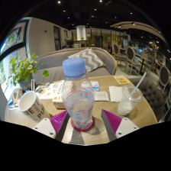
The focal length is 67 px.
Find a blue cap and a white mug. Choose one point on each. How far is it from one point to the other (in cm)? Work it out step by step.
Blue cap: at (74, 67), depth ≈ 8.0 cm
White mug: at (32, 105), depth ≈ 13.0 cm
Difference in the image plane ≈ 15.4 cm
Depth difference = 13.0 − 8.0 = 5.0 cm
Straight-line distance = √(difference in the image plane² + depth difference²) = √(15.4² + 5.0²) = 16.2 cm
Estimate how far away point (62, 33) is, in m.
3.498
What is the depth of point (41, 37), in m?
1.408
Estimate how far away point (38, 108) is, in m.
0.155
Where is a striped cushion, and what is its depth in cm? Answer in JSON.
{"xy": [91, 58], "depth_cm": 102.9}
